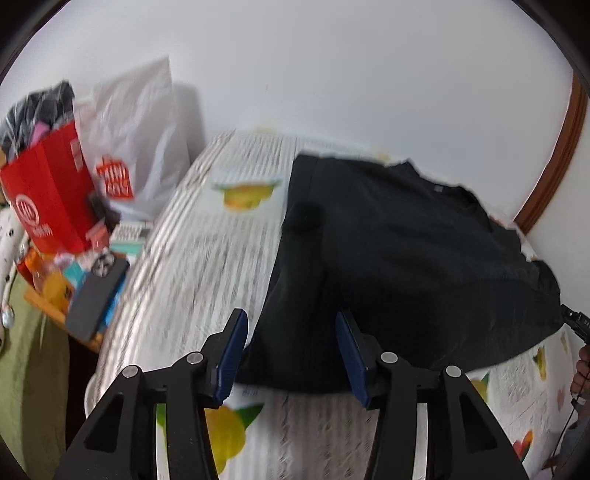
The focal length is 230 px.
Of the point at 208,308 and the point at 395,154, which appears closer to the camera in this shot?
the point at 208,308

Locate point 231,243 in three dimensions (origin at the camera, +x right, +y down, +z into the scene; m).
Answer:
(-0.056, -0.012, 0.205)

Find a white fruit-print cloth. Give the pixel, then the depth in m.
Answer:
(207, 258), 0.191 m

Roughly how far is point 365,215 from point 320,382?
0.563 ft

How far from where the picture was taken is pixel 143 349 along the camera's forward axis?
0.433 ft

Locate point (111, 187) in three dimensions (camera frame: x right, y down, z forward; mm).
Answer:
(-360, -138, 328)

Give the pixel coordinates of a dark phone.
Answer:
(95, 295)

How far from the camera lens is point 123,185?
0.327 m

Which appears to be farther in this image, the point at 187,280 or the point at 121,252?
the point at 121,252

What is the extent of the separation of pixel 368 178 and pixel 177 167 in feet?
1.155

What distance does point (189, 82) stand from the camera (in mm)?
314

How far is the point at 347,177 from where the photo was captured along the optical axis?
0.265 m

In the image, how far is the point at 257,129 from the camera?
1.303ft

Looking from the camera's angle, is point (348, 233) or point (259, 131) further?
point (259, 131)

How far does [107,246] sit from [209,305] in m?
0.375

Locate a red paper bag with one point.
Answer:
[51, 191]

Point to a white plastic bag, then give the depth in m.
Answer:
(137,141), 0.283 m

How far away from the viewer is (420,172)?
0.432 meters

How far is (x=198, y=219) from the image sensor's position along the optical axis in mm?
217

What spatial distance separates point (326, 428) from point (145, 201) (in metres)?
0.453

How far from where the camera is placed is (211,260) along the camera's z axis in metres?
0.190
